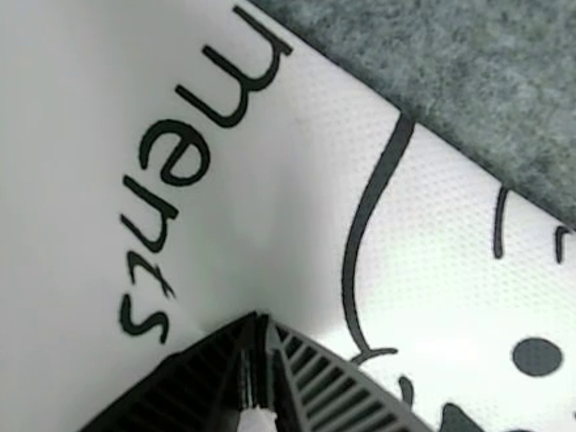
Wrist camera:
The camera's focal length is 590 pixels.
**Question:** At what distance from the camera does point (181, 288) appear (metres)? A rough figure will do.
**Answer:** 0.14 metres

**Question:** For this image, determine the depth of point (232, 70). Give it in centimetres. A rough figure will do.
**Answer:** 13 centimetres

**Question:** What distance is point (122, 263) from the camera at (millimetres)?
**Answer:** 138 millimetres

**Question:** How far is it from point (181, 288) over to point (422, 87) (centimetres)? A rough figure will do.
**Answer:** 7 centimetres

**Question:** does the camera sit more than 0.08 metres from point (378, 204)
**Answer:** Yes

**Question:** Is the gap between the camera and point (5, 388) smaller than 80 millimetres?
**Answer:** No

